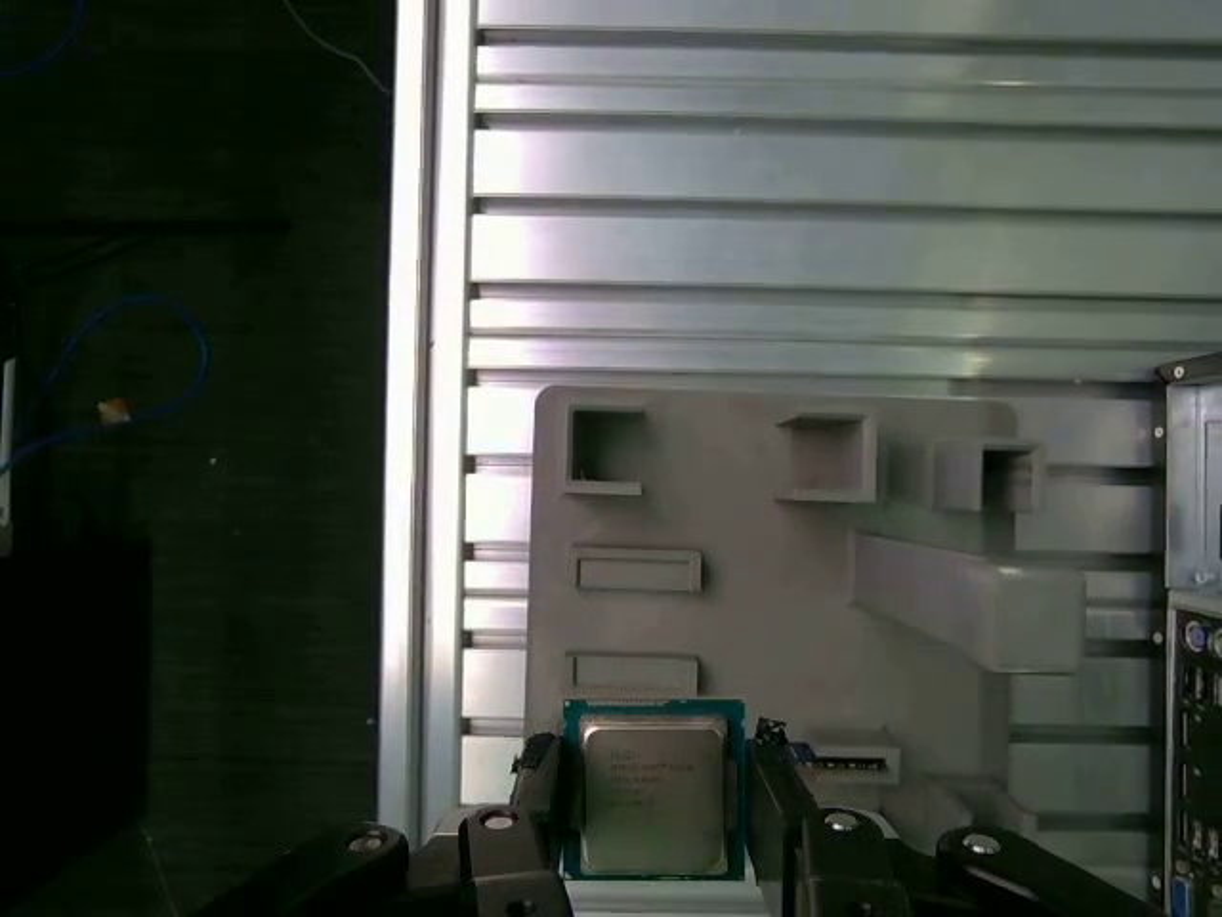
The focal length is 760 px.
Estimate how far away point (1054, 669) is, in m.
0.200
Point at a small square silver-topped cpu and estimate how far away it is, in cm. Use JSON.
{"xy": [655, 768], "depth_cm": 14.3}
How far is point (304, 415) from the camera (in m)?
1.204
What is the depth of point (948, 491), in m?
0.323
